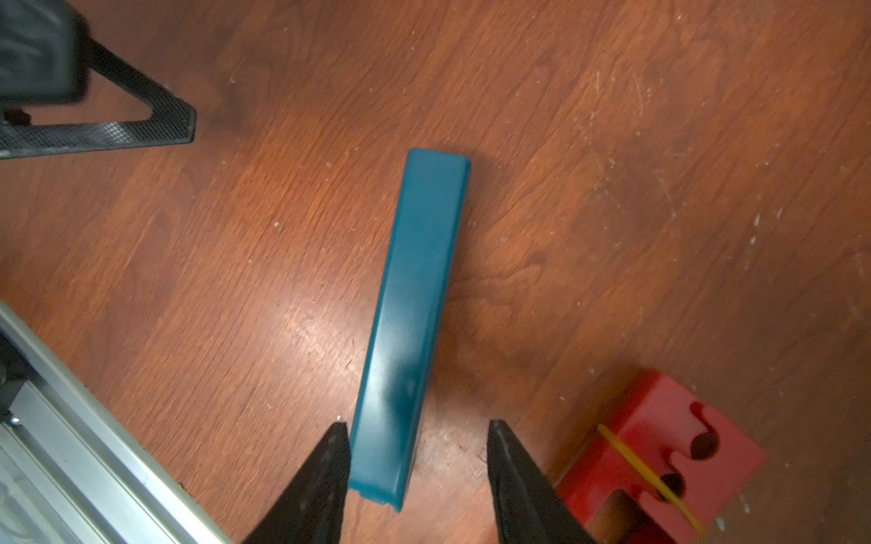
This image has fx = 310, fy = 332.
1. After trading the spots of the red pliers at (660, 452) and the teal block at (420, 291), which way would the teal block at (420, 291) have moved in the picture, right or left?
right
2. False or true: from the camera, it is false that the red pliers at (660, 452) is left of the teal block at (420, 291)?
true
3. Which of the red pliers at (660, 452) or the teal block at (420, 291) would a wiper moving upward from the image's bottom border reach sooner?
the red pliers
